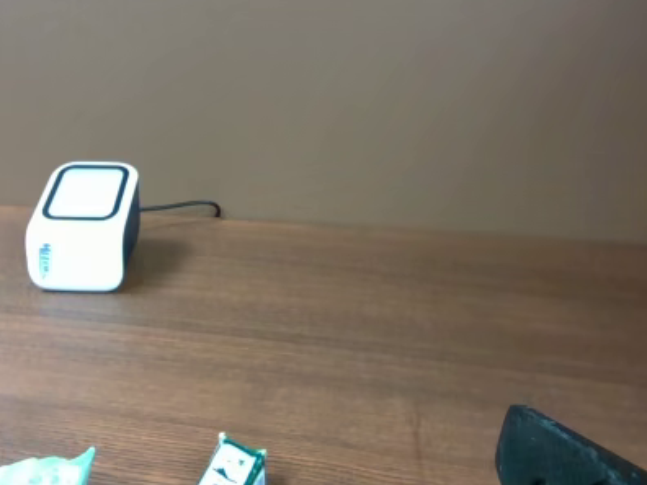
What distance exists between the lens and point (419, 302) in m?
0.509

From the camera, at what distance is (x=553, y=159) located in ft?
2.033

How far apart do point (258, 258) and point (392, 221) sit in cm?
18.0

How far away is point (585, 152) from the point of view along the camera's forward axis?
2.026ft

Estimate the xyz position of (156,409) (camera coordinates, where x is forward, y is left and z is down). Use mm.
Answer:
(350, 114, 114)

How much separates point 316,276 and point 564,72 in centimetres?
33.0

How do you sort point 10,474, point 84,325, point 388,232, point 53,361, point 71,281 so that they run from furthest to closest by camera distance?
point 388,232 > point 71,281 > point 84,325 > point 53,361 > point 10,474

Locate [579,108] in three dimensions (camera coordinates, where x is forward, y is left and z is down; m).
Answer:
(0.595, -0.264, -0.140)

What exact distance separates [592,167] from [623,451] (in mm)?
351

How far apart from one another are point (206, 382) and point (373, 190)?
0.334 metres

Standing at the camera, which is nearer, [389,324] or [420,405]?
[420,405]

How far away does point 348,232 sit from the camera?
63.8 centimetres

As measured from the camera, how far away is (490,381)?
1.366 feet

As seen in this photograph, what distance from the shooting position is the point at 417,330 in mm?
467

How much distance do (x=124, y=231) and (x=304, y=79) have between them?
256 millimetres

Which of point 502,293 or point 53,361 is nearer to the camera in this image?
point 53,361

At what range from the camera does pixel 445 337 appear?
46.1 cm

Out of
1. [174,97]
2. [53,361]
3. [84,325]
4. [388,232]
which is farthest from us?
[388,232]

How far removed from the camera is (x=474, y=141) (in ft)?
1.999

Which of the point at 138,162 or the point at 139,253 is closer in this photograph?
the point at 139,253

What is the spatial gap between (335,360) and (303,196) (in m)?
0.264

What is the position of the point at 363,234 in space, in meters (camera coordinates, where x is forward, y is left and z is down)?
(0.636, -0.044, -0.010)

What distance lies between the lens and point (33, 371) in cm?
36.6
